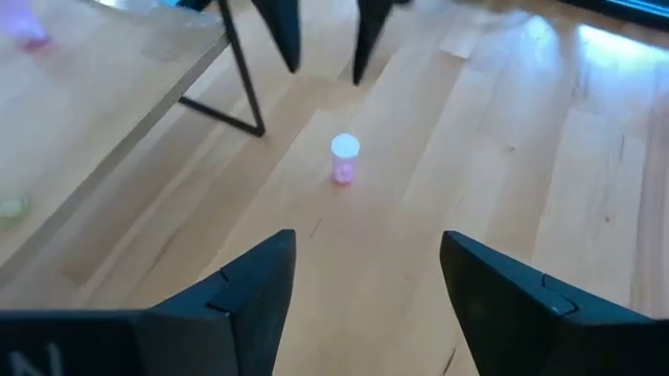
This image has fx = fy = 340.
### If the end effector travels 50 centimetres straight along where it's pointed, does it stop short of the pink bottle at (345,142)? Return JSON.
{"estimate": false}

